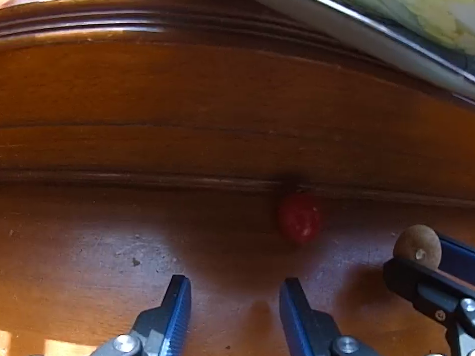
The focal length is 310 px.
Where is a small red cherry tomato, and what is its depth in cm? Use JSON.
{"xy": [300, 213], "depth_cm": 14.6}
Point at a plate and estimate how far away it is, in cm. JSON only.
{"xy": [345, 23], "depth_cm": 5.3}
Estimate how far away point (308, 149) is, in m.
0.142
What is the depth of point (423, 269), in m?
0.115
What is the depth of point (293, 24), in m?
0.091
